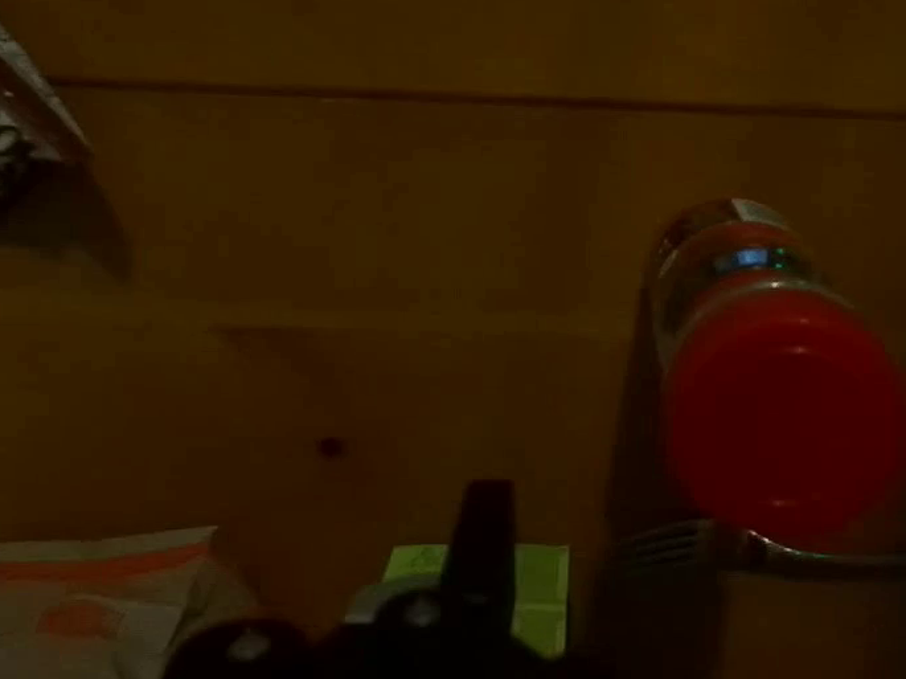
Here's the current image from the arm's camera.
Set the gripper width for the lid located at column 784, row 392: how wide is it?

About 5.1 cm.

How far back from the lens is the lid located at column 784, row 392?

About 20.2 cm.

